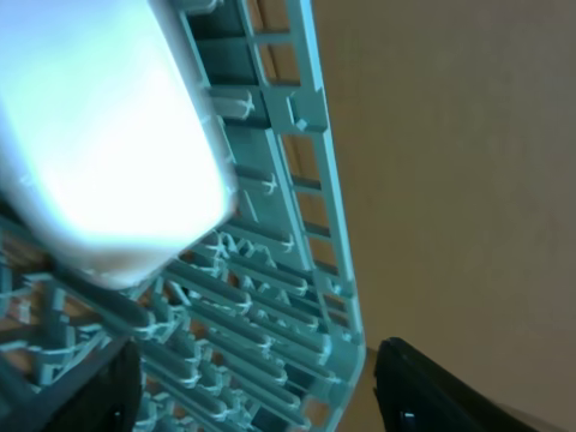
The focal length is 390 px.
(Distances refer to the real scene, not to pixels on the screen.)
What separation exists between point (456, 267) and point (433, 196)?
0.103m

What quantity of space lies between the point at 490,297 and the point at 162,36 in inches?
17.16

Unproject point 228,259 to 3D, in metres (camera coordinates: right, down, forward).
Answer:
(-0.052, 0.038, 0.332)

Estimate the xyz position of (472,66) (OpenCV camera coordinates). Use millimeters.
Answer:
(127, -103, 278)

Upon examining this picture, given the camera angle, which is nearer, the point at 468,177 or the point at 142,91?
the point at 142,91

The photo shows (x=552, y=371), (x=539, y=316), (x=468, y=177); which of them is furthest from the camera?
(x=552, y=371)

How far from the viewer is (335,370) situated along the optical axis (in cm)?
45.0

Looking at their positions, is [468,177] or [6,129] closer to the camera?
[6,129]

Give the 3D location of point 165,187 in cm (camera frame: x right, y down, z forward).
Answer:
(-4.9, -1.1, 15.0)

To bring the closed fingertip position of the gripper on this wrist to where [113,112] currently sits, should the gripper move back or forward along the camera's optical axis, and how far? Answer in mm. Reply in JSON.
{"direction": "forward", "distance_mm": 30}

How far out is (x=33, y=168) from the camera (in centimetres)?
10.9

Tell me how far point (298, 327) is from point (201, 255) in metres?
0.153

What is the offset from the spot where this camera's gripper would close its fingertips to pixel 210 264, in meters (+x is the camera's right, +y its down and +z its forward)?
(-0.057, 0.006, 0.223)

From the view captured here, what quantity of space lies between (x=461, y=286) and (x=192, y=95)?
40.3cm

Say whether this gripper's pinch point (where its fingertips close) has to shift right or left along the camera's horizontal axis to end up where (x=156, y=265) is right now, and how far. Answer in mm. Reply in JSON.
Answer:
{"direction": "left", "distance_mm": 46}

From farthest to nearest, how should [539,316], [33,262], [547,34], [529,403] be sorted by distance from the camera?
[529,403] → [539,316] → [547,34] → [33,262]

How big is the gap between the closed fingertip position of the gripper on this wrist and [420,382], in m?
0.039

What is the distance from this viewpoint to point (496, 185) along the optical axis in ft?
1.106

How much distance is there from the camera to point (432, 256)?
444 millimetres

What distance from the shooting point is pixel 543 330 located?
0.441 meters

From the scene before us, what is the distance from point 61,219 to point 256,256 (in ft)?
0.766

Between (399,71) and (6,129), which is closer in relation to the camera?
(6,129)

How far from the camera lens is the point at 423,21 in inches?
10.72

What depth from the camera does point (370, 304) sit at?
0.591 meters

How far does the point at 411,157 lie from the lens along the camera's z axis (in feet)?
1.187

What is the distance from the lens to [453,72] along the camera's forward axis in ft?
0.944

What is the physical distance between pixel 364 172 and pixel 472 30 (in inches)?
6.58
